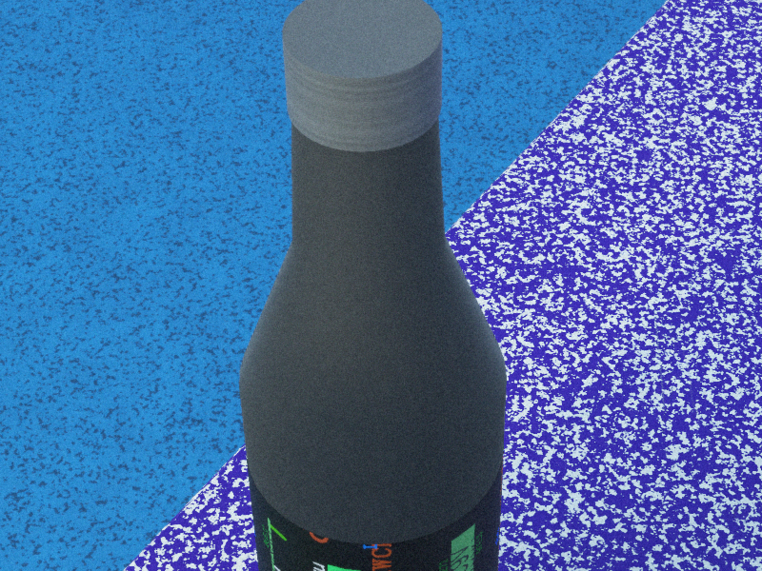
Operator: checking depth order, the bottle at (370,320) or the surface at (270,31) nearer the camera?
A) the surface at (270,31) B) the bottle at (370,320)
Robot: B
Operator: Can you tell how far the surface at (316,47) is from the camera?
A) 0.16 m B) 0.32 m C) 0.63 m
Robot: B
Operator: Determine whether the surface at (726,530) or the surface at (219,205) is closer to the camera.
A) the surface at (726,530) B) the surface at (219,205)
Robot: A
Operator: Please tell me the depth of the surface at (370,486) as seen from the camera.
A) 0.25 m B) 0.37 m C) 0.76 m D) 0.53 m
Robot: B
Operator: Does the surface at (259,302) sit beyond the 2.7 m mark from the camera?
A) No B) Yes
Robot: A
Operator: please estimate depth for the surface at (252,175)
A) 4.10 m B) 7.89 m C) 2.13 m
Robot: C
